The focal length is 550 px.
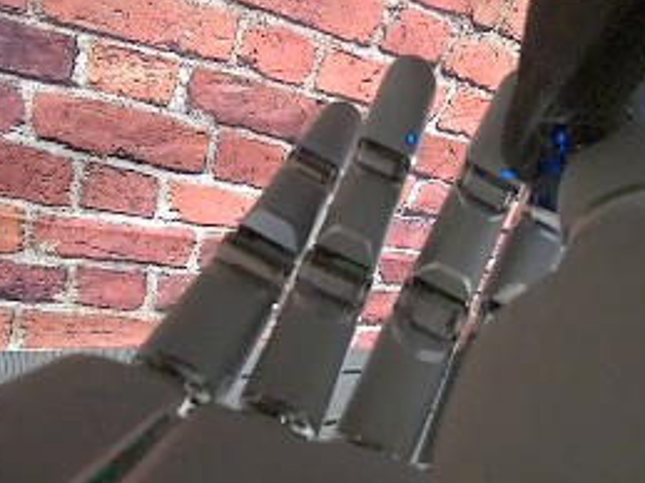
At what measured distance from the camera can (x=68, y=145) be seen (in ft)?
2.303

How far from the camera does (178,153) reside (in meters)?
0.734

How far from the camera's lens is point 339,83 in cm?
73.7

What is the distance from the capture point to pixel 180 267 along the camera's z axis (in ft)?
2.671

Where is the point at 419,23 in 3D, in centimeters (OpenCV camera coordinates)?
(12.6, -24.6, 70.9)

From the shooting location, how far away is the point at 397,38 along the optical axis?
71.4 cm

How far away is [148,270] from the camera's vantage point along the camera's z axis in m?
0.803

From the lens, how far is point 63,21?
629mm

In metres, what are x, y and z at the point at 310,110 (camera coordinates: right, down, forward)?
(-0.009, -0.152, 0.752)

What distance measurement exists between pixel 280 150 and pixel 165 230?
180mm

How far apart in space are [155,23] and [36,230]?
0.280m

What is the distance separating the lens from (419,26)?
709 mm

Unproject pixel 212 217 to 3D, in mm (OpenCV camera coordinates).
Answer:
(-140, -25, 789)

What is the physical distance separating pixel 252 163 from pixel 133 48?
0.586 feet

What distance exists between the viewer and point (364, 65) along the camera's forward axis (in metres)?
0.728
